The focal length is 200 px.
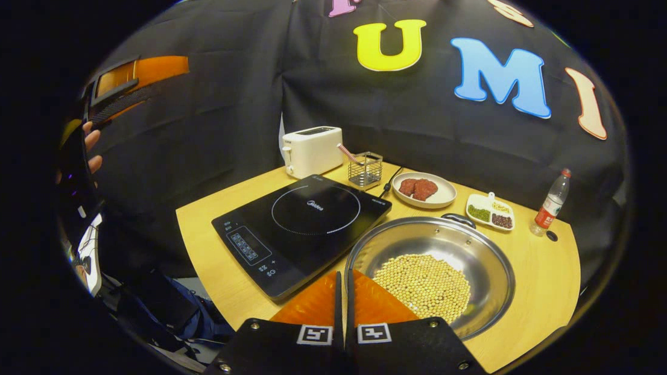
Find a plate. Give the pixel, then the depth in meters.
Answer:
(424,190), 0.530 meters

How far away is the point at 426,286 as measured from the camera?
239mm

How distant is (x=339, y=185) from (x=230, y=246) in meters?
0.305

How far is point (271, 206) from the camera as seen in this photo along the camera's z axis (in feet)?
1.334

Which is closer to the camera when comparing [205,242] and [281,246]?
[281,246]

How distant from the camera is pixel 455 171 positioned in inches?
23.58

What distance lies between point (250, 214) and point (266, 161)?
0.813 metres

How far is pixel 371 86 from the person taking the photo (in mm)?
682

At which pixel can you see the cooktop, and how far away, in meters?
(300, 227), 0.344 meters

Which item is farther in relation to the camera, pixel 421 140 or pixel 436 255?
pixel 421 140

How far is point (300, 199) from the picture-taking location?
43.2 centimetres

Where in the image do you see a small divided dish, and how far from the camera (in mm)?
(490,211), 413 mm

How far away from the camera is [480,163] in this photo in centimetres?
51.9

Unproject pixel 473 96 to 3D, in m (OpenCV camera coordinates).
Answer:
(0.450, -0.342, 0.443)

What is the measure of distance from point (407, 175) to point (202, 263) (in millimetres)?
638

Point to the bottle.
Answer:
[552, 203]

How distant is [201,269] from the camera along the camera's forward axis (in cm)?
28.2

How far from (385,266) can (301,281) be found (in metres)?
0.135

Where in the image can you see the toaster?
(312, 151)

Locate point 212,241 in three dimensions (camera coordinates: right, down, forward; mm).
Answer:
(-274, 135, 362)

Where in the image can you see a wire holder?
(365,169)

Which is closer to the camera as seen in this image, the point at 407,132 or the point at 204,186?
the point at 407,132

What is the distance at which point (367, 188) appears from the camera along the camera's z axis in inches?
22.42
